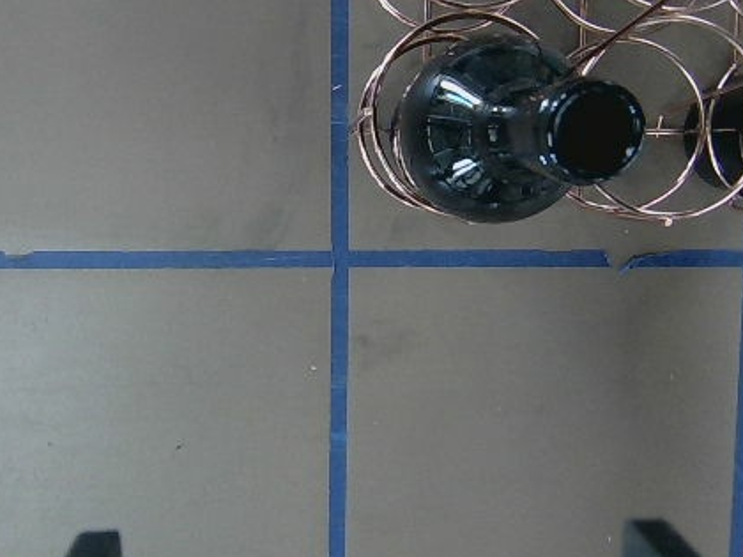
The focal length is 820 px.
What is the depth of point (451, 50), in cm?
30.9
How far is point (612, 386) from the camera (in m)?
0.475
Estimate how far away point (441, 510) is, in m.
0.480
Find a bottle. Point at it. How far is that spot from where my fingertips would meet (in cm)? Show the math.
Where the fingertips would meet: at (368, 542), depth ≈ 16.0 cm
Bottle: at (501, 129), depth ≈ 26.3 cm
Ahead = object depth − fingertip depth = 26.3 − 16.0 = 10.3 cm
Right of the fingertips ≈ 5.0 cm
Down from the fingertips ≈ -9.4 cm
Straight-line distance = √(ahead² + right² + down²) = √(10.3² + 5.0² + (-9.4)²) = 14.8 cm
